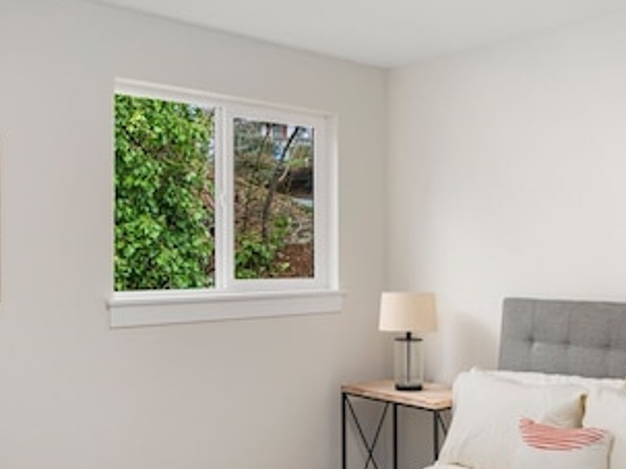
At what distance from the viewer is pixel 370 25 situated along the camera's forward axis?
11.3 feet

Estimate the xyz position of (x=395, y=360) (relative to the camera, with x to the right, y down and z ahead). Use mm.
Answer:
(427, 650, 3851)

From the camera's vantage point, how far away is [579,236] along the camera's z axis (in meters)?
3.32

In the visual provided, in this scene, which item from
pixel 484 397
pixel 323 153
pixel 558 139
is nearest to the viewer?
pixel 484 397

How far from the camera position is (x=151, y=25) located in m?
3.38

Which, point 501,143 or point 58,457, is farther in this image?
point 501,143

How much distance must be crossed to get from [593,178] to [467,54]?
3.15ft

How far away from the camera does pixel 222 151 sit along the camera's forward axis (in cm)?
368

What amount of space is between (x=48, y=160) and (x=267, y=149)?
1160 mm

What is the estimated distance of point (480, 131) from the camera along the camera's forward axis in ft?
12.3

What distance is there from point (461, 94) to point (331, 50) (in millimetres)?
684

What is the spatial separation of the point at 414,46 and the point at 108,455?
7.74 feet

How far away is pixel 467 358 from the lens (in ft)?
12.4

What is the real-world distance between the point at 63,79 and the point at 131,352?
1.13m

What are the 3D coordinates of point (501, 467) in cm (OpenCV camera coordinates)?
(69, 86, 270)

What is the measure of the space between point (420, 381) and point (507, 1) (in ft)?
5.90

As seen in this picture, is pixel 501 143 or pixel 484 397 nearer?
pixel 484 397

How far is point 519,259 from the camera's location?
3.56m

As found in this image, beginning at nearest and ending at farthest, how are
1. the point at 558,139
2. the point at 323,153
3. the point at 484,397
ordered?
the point at 484,397 → the point at 558,139 → the point at 323,153

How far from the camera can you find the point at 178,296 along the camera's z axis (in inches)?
136

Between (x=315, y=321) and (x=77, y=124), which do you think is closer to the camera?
(x=77, y=124)

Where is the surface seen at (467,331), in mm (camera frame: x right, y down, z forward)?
(787, 493, 3787)

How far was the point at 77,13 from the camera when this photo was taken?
3.18 m
